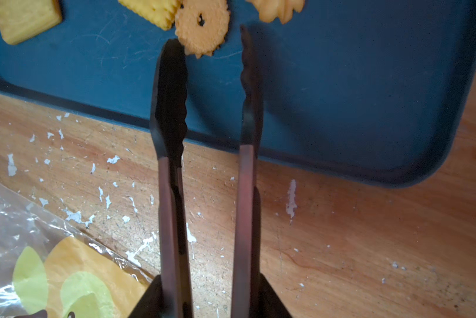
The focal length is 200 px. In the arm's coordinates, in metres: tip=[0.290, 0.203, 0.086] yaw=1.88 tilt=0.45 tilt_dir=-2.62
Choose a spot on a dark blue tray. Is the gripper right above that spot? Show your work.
Dark blue tray: pixel (367, 68)
Where the gripper would land: (220, 234)
Offset right in the picture ≈ 0.109 m
Offset up in the picture ≈ 0.122 m
Picture right, in the arm's axes = (cos(yaw), sin(yaw)) = (cos(1.88), sin(1.88)) = (-0.304, 0.953)
Picture up, in the arm's axes = (-sin(yaw), cos(yaw)) = (-0.953, -0.304)
Move = offset right × picture right + offset up × picture up = 0.109 × (-0.304, 0.953) + 0.122 × (-0.953, -0.304) = (-0.149, 0.067) m
Goal = tip + move = (0.290, 0.203) + (-0.149, 0.067) = (0.141, 0.270) m
Distance to move = √((-0.149)² + 0.067²) = 0.163 m
Lined up (within 0.02 m)? 0.163 ≥ 0.02, so no
